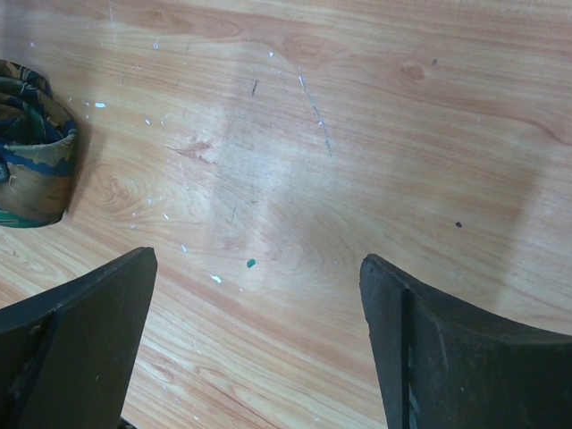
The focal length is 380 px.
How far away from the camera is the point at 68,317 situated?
0.281ft

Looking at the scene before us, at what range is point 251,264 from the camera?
20.1cm

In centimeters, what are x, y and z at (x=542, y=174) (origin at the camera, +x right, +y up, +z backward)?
(9.4, 1.5, -14.3)

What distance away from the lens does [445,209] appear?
15.9cm

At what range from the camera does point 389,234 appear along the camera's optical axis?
6.68 inches

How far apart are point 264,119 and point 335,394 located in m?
0.142

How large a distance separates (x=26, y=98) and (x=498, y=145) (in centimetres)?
25.0

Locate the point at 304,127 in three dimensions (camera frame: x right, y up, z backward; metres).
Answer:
(0.008, 0.040, -0.176)

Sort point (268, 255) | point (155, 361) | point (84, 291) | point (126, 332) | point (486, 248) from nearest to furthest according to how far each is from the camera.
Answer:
point (84, 291)
point (126, 332)
point (486, 248)
point (268, 255)
point (155, 361)

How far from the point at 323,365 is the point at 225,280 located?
2.67 inches

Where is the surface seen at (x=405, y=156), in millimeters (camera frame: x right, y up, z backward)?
(50, 24, -161)

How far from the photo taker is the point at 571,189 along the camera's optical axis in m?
0.141

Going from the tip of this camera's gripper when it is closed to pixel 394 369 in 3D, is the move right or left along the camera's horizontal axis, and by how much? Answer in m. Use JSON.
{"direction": "right", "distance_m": 0.043}

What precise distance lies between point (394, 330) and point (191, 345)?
15.6cm

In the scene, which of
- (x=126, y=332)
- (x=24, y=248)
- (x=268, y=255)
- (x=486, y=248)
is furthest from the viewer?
(x=24, y=248)

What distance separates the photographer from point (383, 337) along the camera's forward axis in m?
0.119

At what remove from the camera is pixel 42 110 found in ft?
0.733

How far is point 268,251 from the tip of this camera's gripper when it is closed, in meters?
0.047

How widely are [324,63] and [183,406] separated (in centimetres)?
21.9

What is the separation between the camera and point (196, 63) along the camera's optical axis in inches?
7.61

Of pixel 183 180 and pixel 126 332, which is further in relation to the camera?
pixel 183 180

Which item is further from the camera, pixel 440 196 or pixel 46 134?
pixel 46 134

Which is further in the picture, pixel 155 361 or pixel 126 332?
pixel 155 361

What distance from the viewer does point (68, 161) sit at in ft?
0.749

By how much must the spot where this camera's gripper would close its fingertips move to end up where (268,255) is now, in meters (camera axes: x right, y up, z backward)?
(0.003, -0.004, -0.047)

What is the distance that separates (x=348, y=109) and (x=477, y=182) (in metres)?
0.060

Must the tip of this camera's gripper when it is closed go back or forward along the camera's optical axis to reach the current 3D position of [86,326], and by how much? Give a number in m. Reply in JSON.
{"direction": "back", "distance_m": 0.055}
